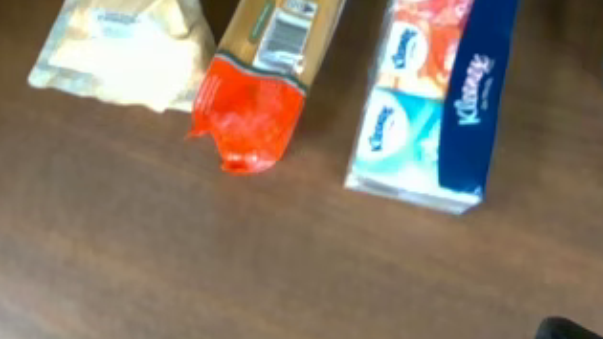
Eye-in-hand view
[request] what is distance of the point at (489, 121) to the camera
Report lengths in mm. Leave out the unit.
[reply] 369
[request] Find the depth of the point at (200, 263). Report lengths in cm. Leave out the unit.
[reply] 40.1
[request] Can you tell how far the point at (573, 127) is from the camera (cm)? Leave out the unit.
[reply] 42.6
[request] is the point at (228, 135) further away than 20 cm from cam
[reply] Yes.
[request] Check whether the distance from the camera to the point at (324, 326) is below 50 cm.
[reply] Yes.
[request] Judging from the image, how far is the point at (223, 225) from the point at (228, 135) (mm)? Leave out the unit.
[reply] 65
